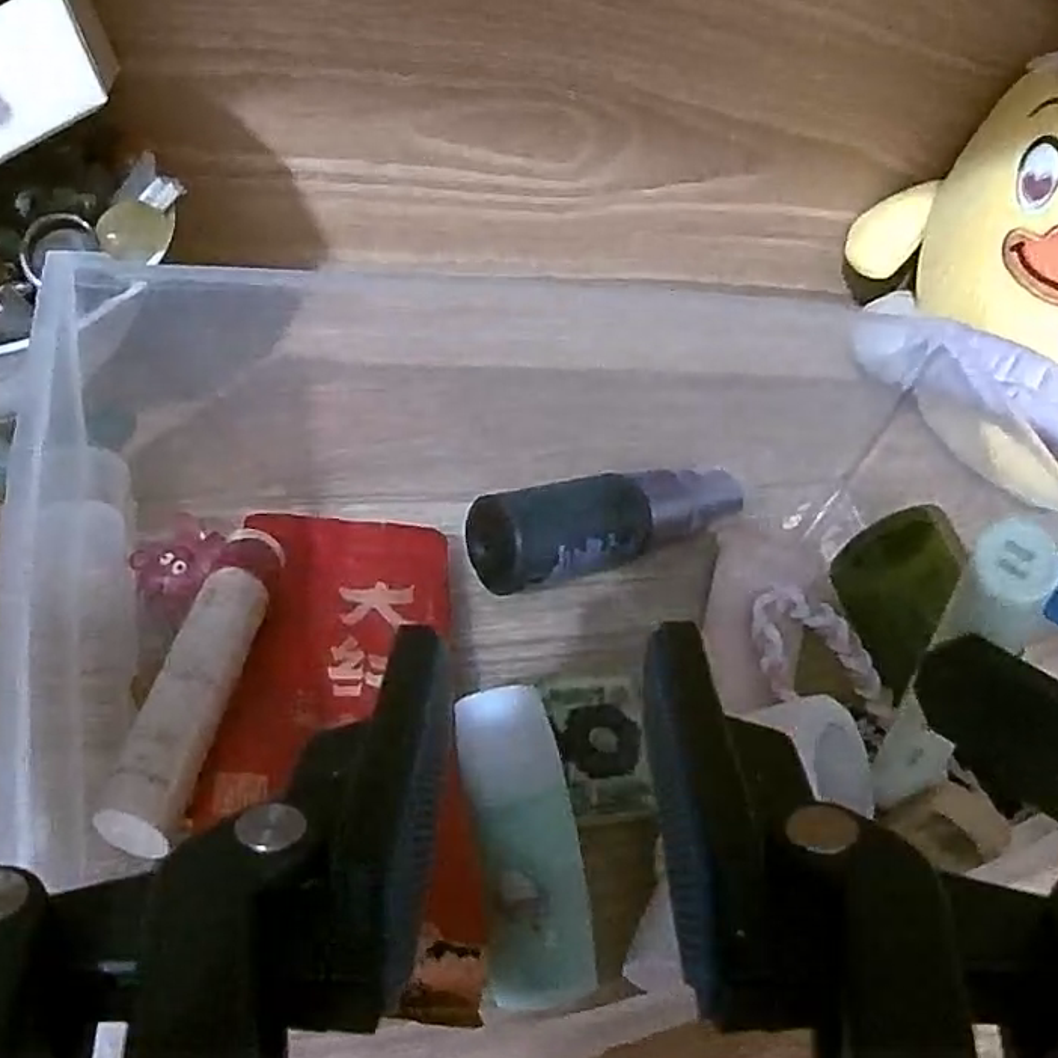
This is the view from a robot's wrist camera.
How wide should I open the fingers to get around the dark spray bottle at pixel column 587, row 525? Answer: around 1 in
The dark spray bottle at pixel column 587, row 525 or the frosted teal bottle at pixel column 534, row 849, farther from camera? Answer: the dark spray bottle
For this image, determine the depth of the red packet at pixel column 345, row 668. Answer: around 8 in
